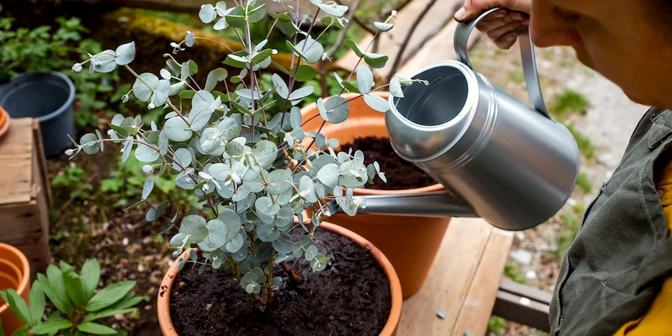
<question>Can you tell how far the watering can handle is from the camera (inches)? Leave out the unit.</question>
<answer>34.7</answer>
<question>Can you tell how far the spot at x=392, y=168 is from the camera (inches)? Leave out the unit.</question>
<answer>40.9</answer>
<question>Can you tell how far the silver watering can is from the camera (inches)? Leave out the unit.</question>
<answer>32.2</answer>
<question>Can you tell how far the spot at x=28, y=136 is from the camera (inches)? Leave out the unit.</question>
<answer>50.7</answer>
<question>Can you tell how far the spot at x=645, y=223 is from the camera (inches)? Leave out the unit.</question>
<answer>28.3</answer>
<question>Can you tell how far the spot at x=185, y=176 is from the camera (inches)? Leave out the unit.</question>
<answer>29.4</answer>
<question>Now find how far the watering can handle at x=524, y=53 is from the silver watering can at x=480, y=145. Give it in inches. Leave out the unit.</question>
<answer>5.0</answer>
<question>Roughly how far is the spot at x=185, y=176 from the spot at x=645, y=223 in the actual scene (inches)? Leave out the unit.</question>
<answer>15.3</answer>
